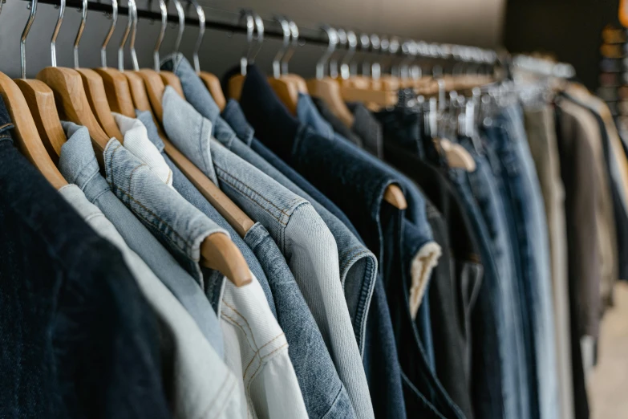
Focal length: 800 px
Input: Which of the surface at x=407, y=250 and the denim jacket at x=237, y=303 is at the greater distance from the camera?
Output: That would be the surface at x=407, y=250.
Input: How far into the scene is the surface at x=194, y=92, counting from the camera? No need to be exact.
Output: Approximately 107 cm.
Input: Can you estimate how far the denim jacket at x=237, y=303 is from the surface at x=407, y=250? No need to be exact.
Output: Best guess: 30 cm.
Input: the camera and the surface at x=151, y=88 less than 200 cm apart? Yes or no?
Output: Yes.
